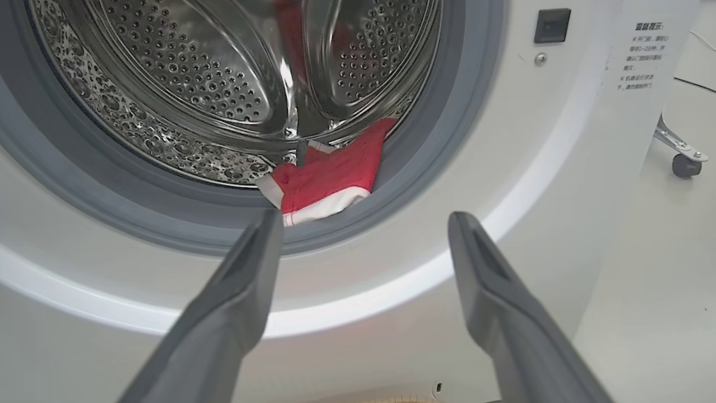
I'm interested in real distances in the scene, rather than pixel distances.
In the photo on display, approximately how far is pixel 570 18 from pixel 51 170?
35.1cm

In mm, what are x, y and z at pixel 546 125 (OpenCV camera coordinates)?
(133, -53, 283)

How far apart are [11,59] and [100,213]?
11.2 centimetres

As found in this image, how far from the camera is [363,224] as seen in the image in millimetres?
333

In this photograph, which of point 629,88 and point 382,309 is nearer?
point 629,88

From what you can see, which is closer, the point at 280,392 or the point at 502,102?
the point at 502,102

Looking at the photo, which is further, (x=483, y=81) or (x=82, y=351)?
(x=82, y=351)

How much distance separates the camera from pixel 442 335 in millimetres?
405

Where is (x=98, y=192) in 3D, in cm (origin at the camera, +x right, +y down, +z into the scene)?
(-18.0, -0.6, 29.0)

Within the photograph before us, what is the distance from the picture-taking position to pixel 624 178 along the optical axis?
311mm

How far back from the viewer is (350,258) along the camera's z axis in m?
0.349

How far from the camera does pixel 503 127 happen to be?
28.9 centimetres

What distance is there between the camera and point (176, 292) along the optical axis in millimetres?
342

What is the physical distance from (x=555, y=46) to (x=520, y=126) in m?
0.058

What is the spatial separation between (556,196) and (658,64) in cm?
11.5

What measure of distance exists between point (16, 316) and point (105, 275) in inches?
3.42

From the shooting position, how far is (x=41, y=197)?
0.937ft

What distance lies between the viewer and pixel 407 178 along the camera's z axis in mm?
314

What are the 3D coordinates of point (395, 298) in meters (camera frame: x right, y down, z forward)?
(0.033, 0.085, 0.364)

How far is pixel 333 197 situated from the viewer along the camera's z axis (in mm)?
318

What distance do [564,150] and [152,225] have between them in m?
0.308
